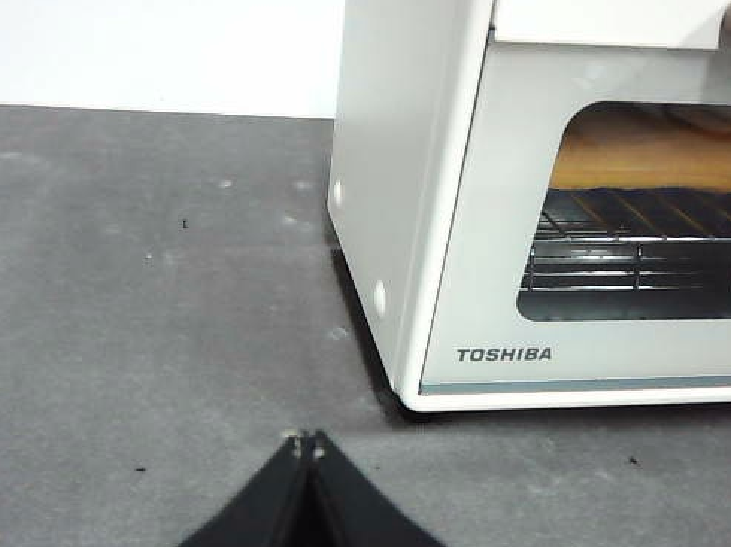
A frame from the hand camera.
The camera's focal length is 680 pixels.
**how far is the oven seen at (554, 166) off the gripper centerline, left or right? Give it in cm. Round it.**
right 9 centimetres

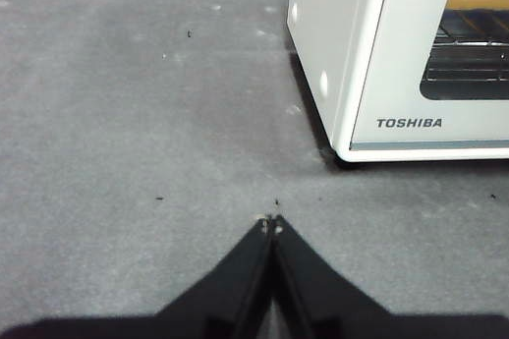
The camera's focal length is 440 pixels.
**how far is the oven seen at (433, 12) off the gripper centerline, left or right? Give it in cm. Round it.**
right 8 centimetres

